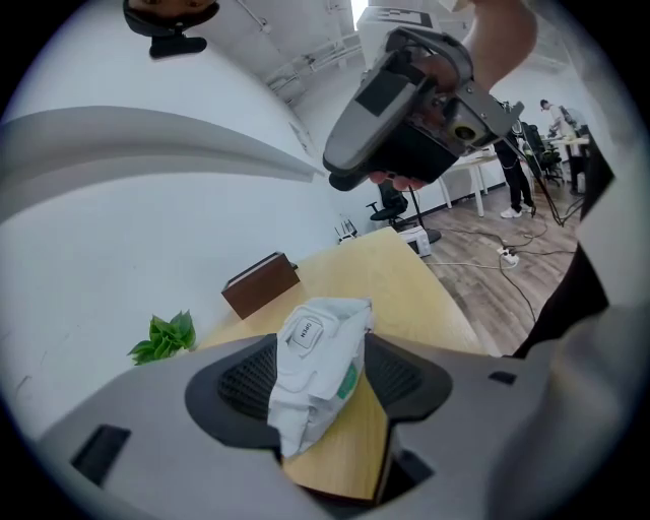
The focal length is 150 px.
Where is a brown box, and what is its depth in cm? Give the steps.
Pixel: (265, 280)
Edges: (229, 304), (291, 264)
Apparent span = sqrt((291 - 229)^2 + (304 - 264)^2) = 74 px
Physical span: about 20.4 cm
Depth = focal length * physical span / apparent span = 150 * 20.4 / 74 = 41.4 cm
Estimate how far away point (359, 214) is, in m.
2.832
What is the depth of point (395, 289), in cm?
23.8
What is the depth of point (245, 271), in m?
0.490
